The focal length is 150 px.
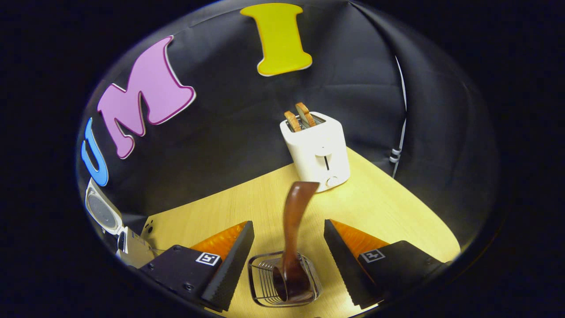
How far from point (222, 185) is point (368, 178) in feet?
1.514

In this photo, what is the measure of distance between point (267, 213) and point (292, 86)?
1.285ft

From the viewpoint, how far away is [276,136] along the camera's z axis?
0.426m

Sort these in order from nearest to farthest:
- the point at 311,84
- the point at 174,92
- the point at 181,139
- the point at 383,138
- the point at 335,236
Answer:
the point at 335,236 < the point at 174,92 < the point at 181,139 < the point at 311,84 < the point at 383,138

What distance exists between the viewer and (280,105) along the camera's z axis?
37.0cm

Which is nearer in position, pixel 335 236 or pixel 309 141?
pixel 335 236

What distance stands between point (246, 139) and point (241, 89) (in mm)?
162

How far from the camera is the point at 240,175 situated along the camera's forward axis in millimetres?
470

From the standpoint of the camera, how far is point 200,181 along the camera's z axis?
425 millimetres

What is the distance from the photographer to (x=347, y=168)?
0.302 meters

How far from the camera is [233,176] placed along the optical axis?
0.463 meters

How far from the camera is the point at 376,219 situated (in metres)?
0.213

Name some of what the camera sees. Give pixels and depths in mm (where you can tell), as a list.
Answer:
- chopstick holder [260, 282]
- toaster [315, 150]: 262 mm

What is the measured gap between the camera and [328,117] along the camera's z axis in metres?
0.314

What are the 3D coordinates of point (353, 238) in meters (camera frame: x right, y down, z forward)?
(0.058, 0.072, 0.093)

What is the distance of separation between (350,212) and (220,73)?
0.451m

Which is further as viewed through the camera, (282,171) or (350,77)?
(282,171)

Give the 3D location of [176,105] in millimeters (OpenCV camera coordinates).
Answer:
(-254, -154, 237)
